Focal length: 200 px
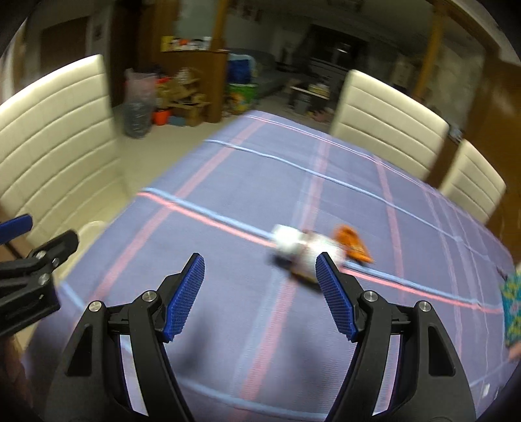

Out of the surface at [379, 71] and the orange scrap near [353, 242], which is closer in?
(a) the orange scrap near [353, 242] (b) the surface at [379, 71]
a
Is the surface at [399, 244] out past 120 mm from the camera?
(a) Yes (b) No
a
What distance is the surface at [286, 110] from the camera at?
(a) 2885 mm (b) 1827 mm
a
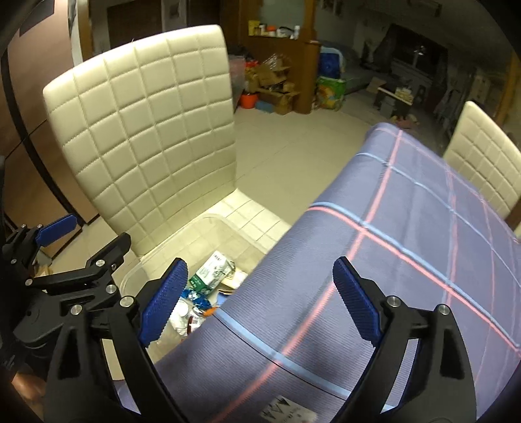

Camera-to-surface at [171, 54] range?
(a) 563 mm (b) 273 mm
b
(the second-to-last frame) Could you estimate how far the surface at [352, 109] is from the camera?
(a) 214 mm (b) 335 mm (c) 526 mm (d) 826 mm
c
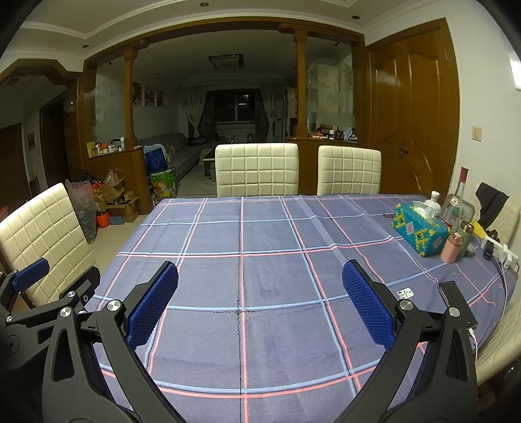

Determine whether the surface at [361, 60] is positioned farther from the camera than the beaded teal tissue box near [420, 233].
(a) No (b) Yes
b
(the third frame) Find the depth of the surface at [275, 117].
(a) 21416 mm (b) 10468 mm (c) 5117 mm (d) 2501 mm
c
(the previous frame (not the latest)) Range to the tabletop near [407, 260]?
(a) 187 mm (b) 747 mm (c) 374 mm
a
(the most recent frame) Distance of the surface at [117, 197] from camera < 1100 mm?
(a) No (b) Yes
a
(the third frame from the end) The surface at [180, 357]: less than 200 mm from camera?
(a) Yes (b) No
a
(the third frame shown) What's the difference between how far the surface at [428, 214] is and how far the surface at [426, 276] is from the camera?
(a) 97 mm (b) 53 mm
a
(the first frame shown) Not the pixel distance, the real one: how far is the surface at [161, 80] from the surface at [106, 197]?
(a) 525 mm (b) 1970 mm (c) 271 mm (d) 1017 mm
b
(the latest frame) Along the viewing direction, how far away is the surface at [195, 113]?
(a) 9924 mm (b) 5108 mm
b
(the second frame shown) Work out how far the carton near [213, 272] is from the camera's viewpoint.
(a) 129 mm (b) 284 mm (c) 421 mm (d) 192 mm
c
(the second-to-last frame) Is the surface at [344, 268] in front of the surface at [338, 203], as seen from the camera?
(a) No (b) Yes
b
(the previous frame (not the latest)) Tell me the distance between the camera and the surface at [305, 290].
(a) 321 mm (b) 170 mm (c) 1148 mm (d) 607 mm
b
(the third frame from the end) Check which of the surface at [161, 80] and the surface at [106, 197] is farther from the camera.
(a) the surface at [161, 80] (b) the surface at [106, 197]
a
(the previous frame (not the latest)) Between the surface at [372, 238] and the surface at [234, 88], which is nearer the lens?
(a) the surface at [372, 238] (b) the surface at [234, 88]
a
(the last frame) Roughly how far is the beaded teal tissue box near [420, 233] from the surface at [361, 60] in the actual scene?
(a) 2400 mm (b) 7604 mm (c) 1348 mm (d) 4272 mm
a
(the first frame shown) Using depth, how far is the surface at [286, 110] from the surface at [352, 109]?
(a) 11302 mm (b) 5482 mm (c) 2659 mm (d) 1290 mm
c
